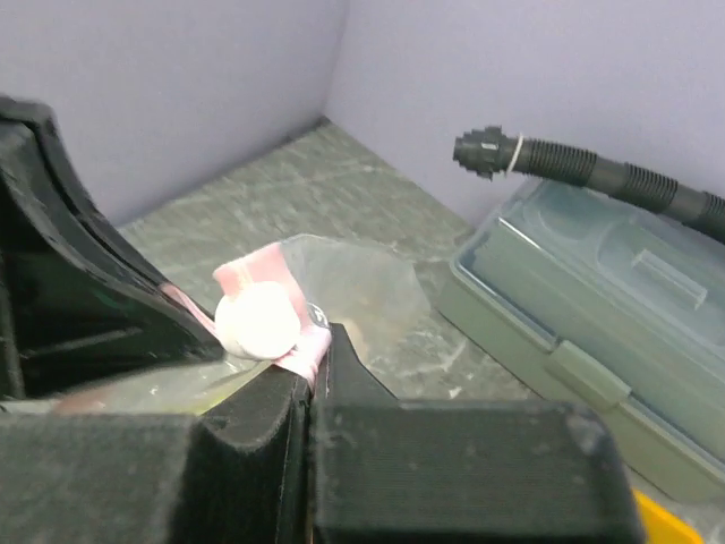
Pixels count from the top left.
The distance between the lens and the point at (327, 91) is 92.9 cm.
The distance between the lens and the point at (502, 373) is 69.9 cm.
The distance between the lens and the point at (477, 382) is 68.2 cm.
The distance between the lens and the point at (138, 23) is 55.0 cm.
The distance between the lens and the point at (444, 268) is 79.2 cm.
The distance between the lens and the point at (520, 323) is 62.0 cm.
